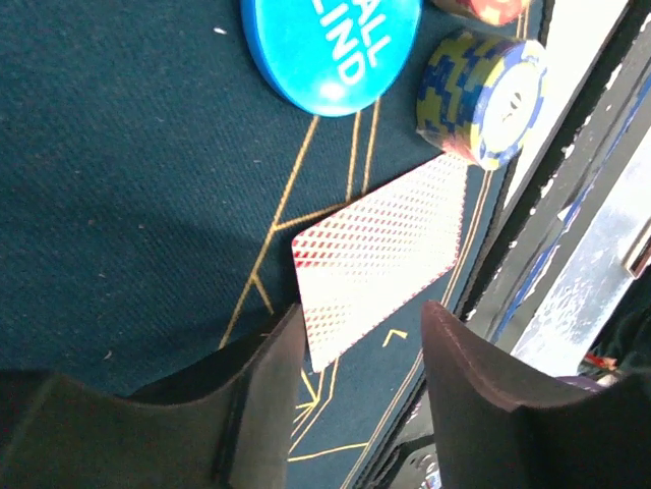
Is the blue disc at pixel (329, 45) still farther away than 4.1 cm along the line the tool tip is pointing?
No
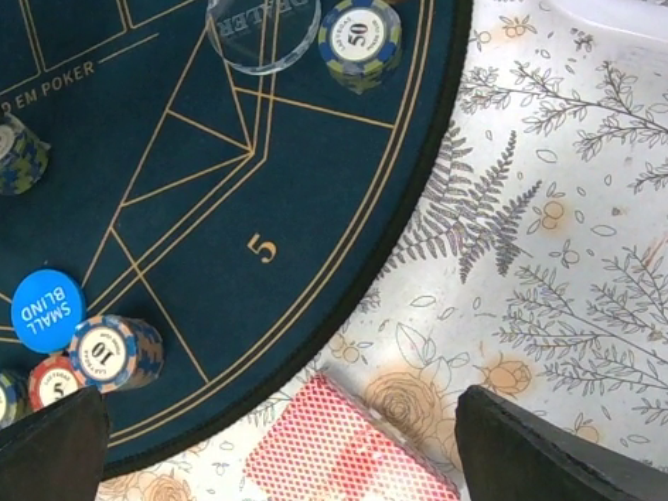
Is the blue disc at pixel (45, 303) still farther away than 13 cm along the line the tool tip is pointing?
Yes
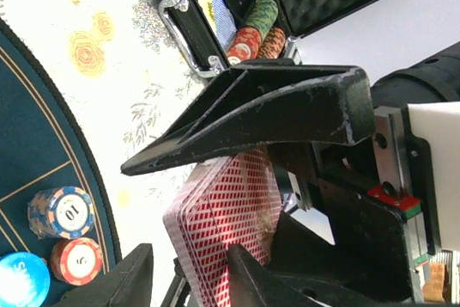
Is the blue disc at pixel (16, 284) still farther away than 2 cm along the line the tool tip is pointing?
Yes
